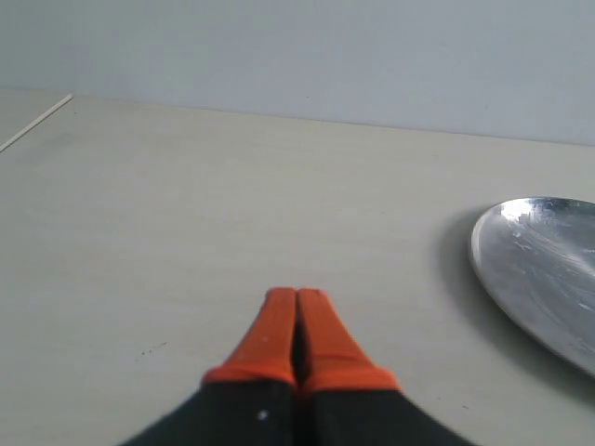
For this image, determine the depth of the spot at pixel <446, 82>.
Looks like 62.5 cm.
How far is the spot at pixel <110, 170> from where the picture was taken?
Maybe 50.5 cm.
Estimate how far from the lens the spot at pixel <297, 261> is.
I'd say 40.3 cm.
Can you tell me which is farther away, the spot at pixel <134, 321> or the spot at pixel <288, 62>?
The spot at pixel <288, 62> is further.
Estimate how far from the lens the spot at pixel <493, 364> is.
Roughly 32.8 cm.
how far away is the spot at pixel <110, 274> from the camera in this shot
Roughly 37.2 cm.
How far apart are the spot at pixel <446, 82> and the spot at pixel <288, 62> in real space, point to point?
Roughly 21.6 cm.
